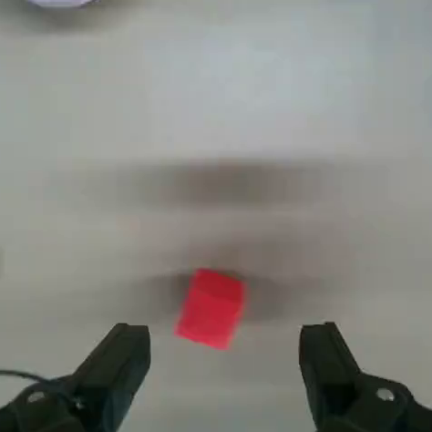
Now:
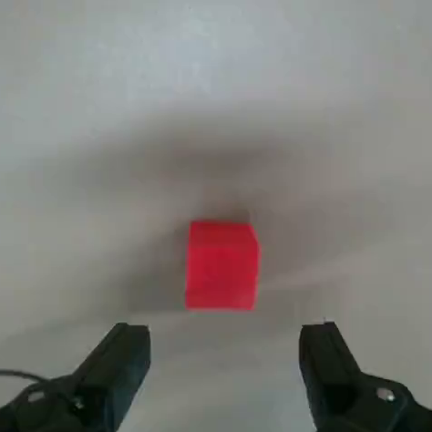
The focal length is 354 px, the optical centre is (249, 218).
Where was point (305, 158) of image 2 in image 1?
[298, 242]
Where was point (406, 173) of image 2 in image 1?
[374, 274]
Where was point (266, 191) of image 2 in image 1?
[261, 259]
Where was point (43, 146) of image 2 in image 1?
[106, 181]
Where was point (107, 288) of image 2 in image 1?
[118, 297]
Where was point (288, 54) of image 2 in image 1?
[304, 165]
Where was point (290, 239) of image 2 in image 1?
[270, 299]
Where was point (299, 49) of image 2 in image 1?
[313, 163]
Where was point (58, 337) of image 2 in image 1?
[68, 324]
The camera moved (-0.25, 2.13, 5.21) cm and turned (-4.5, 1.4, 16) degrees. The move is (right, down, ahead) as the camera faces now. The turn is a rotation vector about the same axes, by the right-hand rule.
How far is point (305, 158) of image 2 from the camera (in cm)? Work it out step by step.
Same point in image 1: (298, 242)
Lens distortion: small
Without the rotation = (298, 242) rotated by (4.5, -1.4, -16) degrees = (290, 201)
Parallax in y = 201 − 158 = 43 px
Pixels from centre = 201 − 218 = -17 px
Depth = (focal length × move down − pixels from centre × move ahead) ÷ parallax = (354 × 2.13 − (-17) × 5.21) ÷ 43 = (754.02 − (-88.57)) ÷ 43 = 842.59 ÷ 43 = 19.6 cm
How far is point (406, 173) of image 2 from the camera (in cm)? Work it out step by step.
Same point in image 1: (374, 274)
Lens distortion: small
Without the rotation = (374, 274) rotated by (4.5, -1.4, -16) degrees = (370, 211)
Parallax in y = 211 − 173 = 38 px
Pixels from centre = 211 − 218 = -7 px
Depth = (focal length × move down − pixels from centre × move ahead) ÷ parallax = (354 × 2.13 − (-7) × 5.21) ÷ 38 = (754.02 − (-36.47)) ÷ 38 = 790.49 ÷ 38 = 20.8 cm
